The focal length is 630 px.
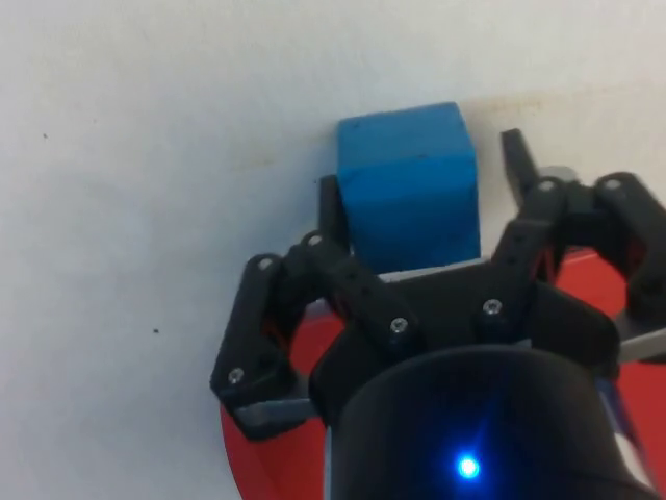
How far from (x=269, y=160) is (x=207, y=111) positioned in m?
0.033

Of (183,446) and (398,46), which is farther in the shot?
(183,446)

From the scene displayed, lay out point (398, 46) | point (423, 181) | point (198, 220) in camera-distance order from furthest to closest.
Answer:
point (198, 220) → point (398, 46) → point (423, 181)

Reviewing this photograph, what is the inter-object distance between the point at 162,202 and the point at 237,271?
50 millimetres

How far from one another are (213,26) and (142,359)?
0.186 m

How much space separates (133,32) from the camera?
248 millimetres

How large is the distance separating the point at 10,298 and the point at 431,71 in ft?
0.769

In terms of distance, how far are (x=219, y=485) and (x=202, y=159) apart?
23.0 centimetres

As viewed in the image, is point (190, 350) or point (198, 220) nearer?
point (198, 220)

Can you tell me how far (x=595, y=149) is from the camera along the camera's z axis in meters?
0.275

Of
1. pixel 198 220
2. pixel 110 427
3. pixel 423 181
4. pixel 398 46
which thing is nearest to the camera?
pixel 423 181

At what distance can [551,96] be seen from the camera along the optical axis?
0.261 meters

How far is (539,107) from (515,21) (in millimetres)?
38

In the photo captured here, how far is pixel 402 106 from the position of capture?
0.264 metres

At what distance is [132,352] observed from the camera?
34.4 cm

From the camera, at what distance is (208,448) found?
38.9 cm

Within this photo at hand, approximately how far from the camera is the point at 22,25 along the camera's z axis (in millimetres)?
246

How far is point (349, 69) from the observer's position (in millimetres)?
255

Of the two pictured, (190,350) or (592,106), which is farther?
(190,350)

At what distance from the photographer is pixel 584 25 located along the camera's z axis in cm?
24.4

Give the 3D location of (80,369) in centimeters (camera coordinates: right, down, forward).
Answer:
(-14.0, 6.0, 35.2)

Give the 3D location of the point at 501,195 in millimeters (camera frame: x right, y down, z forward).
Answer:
(75, -30, 288)

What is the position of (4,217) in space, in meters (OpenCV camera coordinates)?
(-0.153, -0.020, 0.296)
